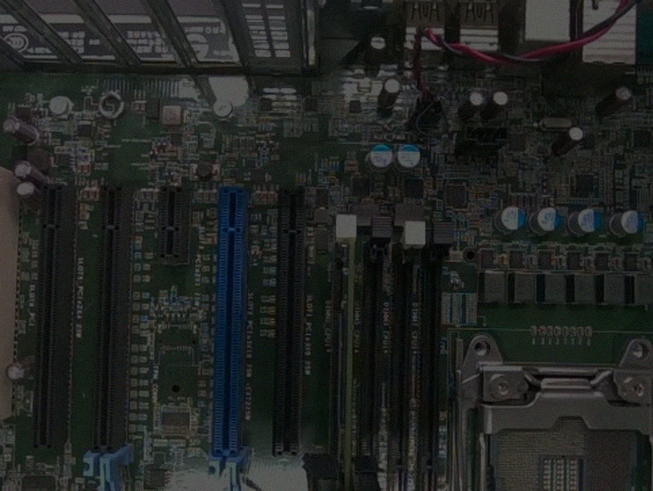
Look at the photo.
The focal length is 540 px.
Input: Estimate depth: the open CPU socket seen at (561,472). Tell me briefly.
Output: 7.1 inches from the camera.
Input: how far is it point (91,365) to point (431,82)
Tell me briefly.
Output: ~6.1 inches
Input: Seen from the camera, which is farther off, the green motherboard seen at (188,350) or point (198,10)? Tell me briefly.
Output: The green motherboard seen at (188,350) is more distant.
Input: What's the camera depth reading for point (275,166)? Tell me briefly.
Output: About 7.5 inches from the camera.
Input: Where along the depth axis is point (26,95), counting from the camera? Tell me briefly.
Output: Approximately 7.5 inches.
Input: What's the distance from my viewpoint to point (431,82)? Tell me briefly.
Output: That's 7.6 inches.
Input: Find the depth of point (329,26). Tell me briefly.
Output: Around 7.3 inches.
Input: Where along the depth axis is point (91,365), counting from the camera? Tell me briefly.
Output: The camera is 7.2 inches from point (91,365).
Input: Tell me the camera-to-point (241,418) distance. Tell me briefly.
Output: Around 7.1 inches.
